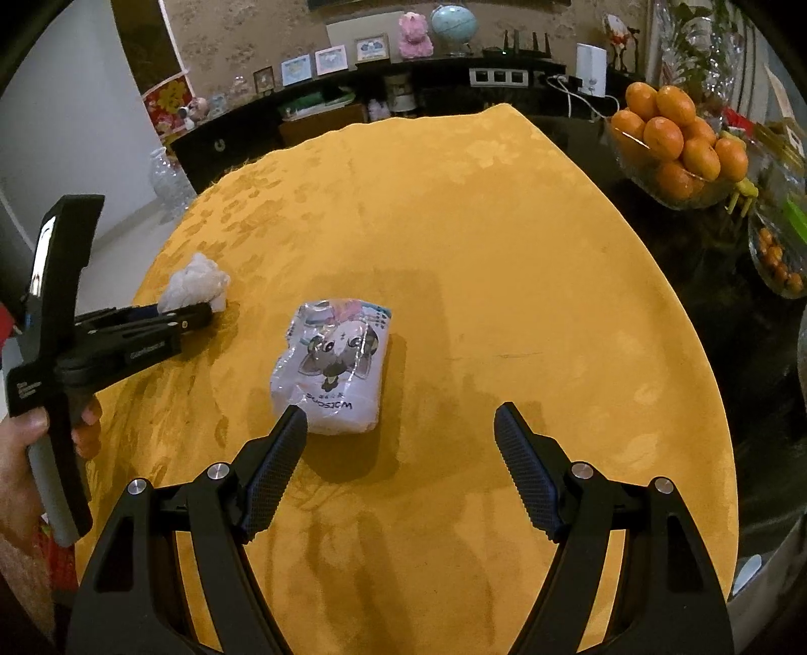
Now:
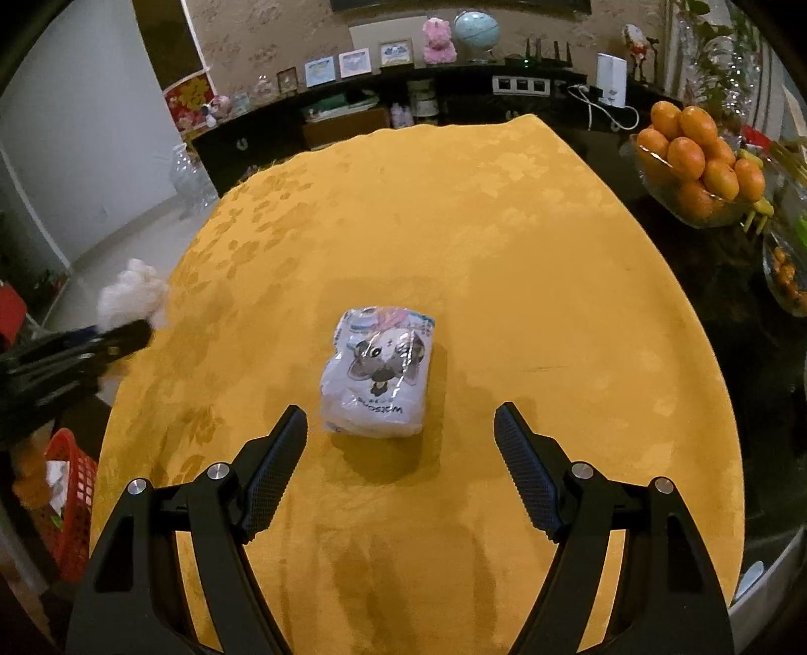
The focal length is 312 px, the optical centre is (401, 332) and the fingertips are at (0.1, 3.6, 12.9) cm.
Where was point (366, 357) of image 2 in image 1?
[319, 352]
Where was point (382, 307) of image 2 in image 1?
[337, 300]
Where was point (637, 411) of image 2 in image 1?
[618, 400]
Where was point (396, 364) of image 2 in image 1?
[348, 358]
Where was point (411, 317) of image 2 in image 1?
[365, 309]
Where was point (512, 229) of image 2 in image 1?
[481, 215]
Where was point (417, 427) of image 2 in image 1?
[370, 422]
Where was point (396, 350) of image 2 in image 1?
[349, 343]
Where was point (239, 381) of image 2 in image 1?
[200, 381]
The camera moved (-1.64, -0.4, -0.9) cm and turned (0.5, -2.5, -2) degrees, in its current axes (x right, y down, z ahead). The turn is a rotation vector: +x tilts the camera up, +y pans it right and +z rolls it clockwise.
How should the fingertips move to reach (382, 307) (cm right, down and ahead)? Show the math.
Same point in image 1: (337, 300)
Lens distortion: small
Corrected for the turn = (337, 300) rotated by (-0.5, 2.5, 2) degrees = (352, 301)
Shift in x = 352 - 382 = -30 px
Pixels from centre = 352 - 401 = -49 px
Depth = (focal length * move right - pixels from centre * move ahead) / shift = (312 * (-1.64) - (-49) * (-0.9)) / (-30) = (-511.68 - 44.1) / (-30) = -555.78 / (-30) = 18.5 cm
Right of the camera = (x - centre x) * depth / focal length = (382 - 401) * 18.5 / 312 = -1.1 cm
Down from the camera = (y - centre y) * depth / focal length = (307 - 332) * 18.5 / 312 = -1.5 cm
Offset = (right, down, depth) - fingertips = (-1.1, -1.5, 18.5) - (0.1, 3.6, 12.9) = (-1.2, -5.1, 5.6) cm
Between the fingers? no
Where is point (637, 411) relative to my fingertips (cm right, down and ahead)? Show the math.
Same point in image 1: (618, 400)
Lens distortion: too large to triangulate
Depth by eye: about 13.9 cm
Right of the camera: about 13.8 cm
Down from the camera: about 4.6 cm
Offset = (right, down, depth) - fingertips = (13.8, 4.6, 13.9) - (0.1, 3.6, 12.9) = (13.7, 1.0, 1.0) cm
Between the fingers? no
